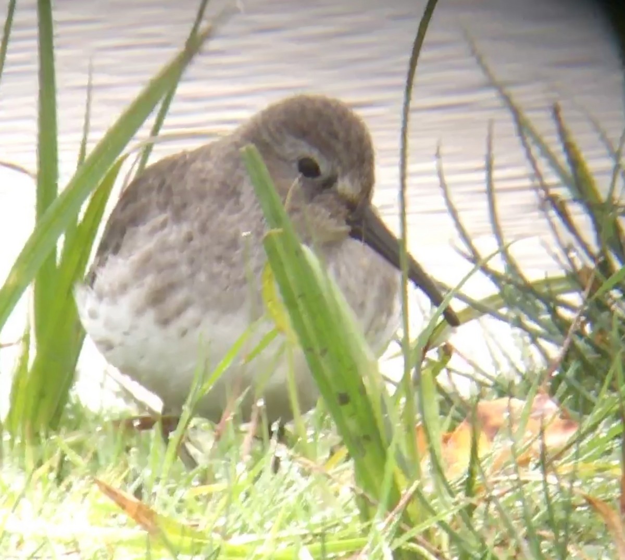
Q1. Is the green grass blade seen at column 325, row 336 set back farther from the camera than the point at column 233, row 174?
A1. No.

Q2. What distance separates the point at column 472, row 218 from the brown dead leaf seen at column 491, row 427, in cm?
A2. ~19.5cm.

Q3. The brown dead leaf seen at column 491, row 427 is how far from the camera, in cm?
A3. ~39.7cm.

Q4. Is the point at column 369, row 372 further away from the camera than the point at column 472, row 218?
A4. No.

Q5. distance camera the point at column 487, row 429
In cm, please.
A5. ~39.6cm.

